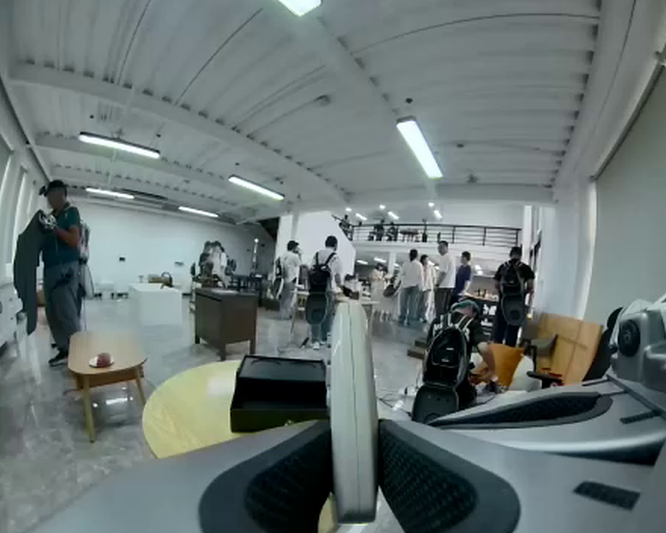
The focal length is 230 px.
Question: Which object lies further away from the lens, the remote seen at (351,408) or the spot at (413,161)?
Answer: the spot at (413,161)

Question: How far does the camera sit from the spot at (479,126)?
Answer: 2.25 m

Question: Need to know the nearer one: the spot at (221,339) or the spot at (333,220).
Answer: the spot at (221,339)

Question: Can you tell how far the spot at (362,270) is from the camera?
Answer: 5.21 m

